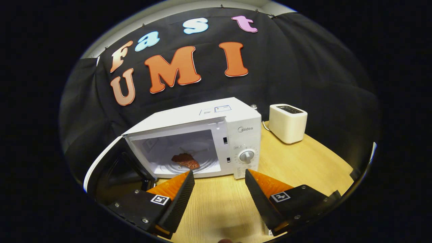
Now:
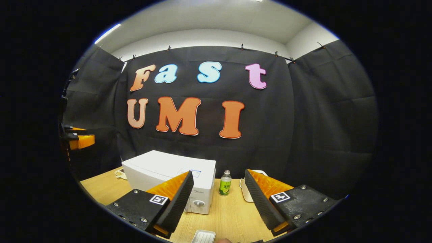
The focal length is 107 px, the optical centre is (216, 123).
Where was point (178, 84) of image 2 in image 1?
[163, 43]
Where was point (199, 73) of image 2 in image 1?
[185, 28]
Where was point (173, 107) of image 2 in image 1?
[164, 61]
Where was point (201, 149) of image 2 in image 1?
[210, 98]
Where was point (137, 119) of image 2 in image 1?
[126, 94]
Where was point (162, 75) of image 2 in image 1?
[142, 43]
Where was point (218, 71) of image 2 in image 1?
[205, 23]
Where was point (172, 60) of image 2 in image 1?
[150, 30]
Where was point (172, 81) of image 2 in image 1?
[155, 43]
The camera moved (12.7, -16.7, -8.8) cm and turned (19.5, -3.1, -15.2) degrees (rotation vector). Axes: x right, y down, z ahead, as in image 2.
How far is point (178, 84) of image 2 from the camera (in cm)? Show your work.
Same point in image 1: (163, 43)
Lens distortion: too large to triangulate
Depth: about 76.5 cm
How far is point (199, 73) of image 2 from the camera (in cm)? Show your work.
Same point in image 1: (185, 28)
Lens distortion: too large to triangulate
Depth: about 76.2 cm
